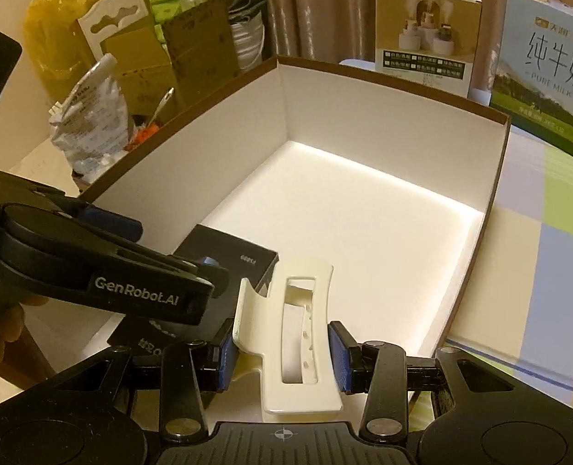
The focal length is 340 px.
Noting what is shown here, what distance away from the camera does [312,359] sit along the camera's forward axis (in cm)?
11.7

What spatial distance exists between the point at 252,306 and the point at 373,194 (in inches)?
9.56

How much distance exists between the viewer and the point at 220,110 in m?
0.302

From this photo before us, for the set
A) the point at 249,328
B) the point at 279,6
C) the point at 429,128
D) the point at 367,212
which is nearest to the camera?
the point at 249,328

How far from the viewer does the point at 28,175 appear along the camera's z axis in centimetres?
104.0

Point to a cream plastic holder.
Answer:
(293, 341)

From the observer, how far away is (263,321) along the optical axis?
13.1 cm

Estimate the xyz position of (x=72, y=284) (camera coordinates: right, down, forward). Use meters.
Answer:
(-0.072, 0.017, 0.098)

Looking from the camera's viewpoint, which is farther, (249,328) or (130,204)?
(130,204)

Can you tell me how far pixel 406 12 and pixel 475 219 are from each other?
0.257 meters

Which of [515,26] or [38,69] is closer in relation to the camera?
[515,26]

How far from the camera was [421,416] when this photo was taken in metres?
0.182

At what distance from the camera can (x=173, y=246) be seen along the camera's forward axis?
319 mm

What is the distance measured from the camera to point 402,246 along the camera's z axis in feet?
0.983

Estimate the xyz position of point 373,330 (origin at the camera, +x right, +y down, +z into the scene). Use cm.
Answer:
(6.7, 7.5, 25.3)

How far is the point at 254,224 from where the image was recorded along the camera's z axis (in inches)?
13.21

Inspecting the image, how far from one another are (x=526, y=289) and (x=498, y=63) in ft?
1.042

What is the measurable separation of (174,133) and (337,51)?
1.362 metres
